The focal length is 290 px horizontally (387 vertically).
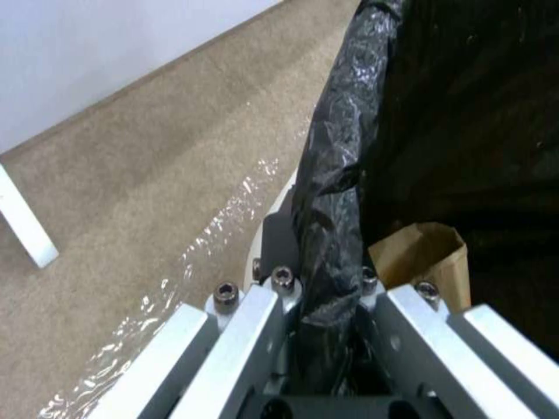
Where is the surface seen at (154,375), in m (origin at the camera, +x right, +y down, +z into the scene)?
(-0.028, 0.029, 0.065)

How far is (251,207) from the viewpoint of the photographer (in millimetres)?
506

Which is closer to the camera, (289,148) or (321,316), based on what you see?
(321,316)

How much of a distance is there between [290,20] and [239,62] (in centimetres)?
22.2

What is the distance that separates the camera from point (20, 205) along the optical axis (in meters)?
0.35

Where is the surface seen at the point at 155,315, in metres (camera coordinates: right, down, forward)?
(-0.168, 0.111, 0.394)

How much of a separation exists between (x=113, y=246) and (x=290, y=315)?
1.312 ft

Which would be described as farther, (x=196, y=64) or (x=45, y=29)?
(x=196, y=64)

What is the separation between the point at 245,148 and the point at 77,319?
0.33 meters

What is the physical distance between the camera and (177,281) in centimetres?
42.0

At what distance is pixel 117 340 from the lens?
1.213 feet

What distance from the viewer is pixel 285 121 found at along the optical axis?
2.012ft

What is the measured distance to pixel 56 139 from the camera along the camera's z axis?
0.44 m

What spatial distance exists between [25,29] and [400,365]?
0.46 metres

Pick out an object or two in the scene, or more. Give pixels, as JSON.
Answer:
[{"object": "brown paper bag", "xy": [425, 256]}]

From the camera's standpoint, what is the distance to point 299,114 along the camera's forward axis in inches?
24.98

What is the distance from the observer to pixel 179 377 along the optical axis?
7.0cm

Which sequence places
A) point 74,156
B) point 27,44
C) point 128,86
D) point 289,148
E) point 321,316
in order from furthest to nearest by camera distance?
point 289,148 → point 128,86 → point 74,156 → point 27,44 → point 321,316
